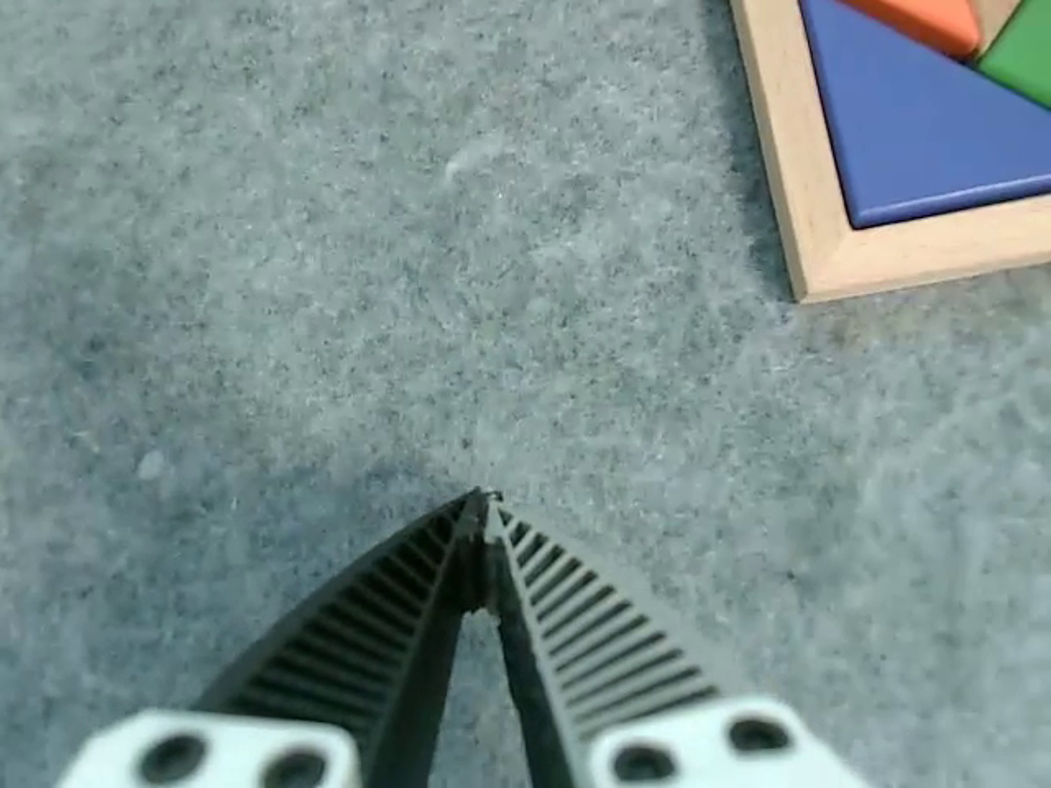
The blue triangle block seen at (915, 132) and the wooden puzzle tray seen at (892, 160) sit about 0.007 metres from each other.
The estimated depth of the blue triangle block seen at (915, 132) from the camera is 0.132 metres.
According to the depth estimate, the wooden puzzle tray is 0.132 metres from the camera.
